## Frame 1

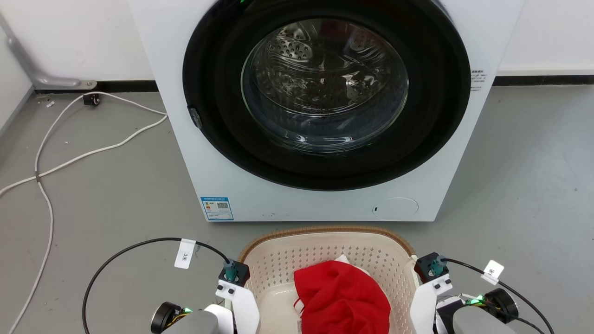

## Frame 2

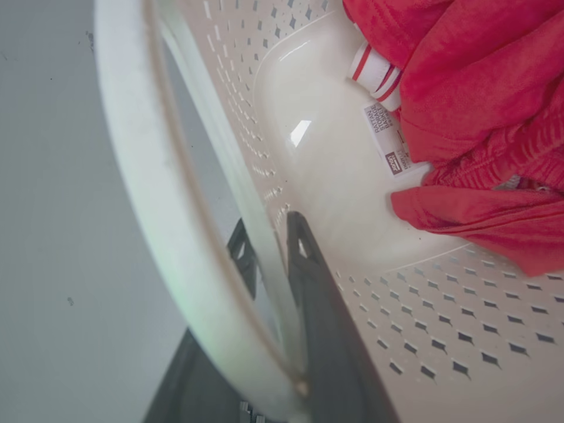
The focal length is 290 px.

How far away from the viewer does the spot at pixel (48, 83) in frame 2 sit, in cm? 44.4
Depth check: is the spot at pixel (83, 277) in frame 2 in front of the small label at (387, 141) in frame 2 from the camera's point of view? No
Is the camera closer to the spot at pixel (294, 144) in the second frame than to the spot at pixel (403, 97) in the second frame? No
